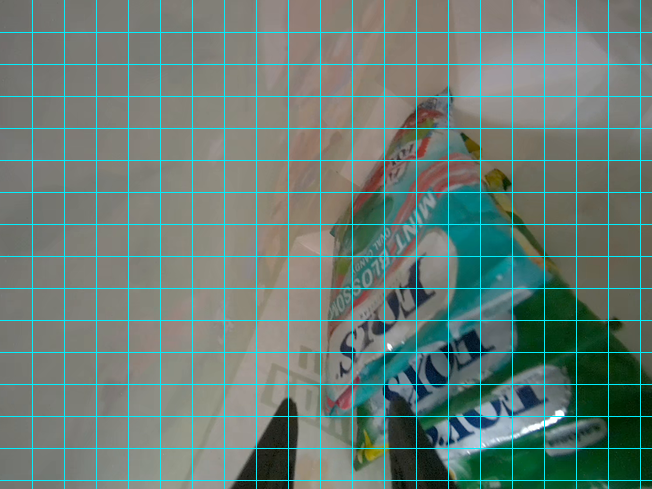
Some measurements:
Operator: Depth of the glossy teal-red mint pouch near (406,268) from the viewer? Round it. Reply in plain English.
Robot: Looking through the camera, the glossy teal-red mint pouch near (406,268) is about 5 in away.
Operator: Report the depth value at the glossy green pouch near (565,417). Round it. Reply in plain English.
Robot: Along the camera's viewing axis, the glossy green pouch near (565,417) is 4 in out.
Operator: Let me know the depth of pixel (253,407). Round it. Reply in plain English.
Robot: Pixel (253,407) has a depth from the camera of 6 in.
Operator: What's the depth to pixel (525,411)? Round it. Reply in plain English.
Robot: Looking through the camera, pixel (525,411) is about 4 in away.
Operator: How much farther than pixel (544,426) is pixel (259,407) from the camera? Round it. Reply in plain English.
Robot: The extra depth of pixel (259,407) over pixel (544,426) is 2 in.
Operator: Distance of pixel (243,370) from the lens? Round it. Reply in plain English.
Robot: The camera's distance to pixel (243,370) comes out to 7 in.
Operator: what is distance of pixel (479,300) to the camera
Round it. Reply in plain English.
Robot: The camera is separated from pixel (479,300) by 4 in.
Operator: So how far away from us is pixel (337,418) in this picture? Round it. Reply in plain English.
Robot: Relative to the camera, pixel (337,418) sits at a depth of 7 in.
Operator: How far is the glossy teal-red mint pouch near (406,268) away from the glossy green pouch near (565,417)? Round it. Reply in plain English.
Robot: A string stretched from the glossy teal-red mint pouch near (406,268) to the glossy green pouch near (565,417) would measure 3 in.
